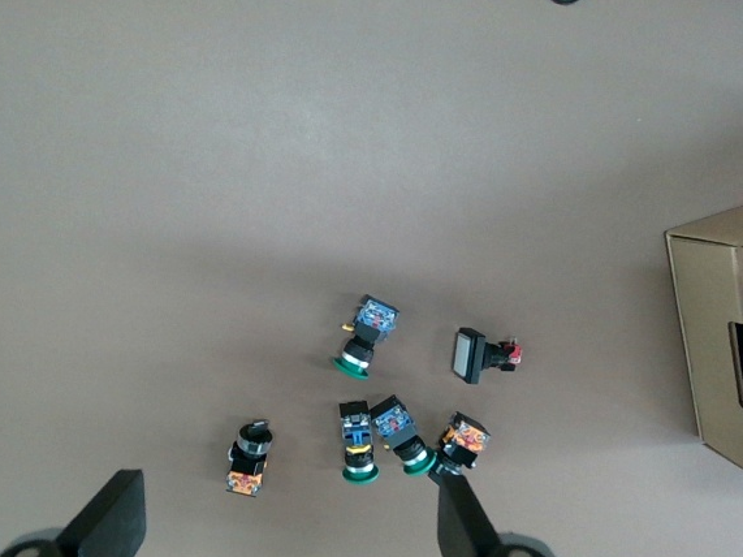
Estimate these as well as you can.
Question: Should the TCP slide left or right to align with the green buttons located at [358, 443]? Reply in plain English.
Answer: It's right for the green buttons located at [358, 443].

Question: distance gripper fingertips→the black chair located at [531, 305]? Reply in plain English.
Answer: I can't answer that: there isn't a black chair in the photo.

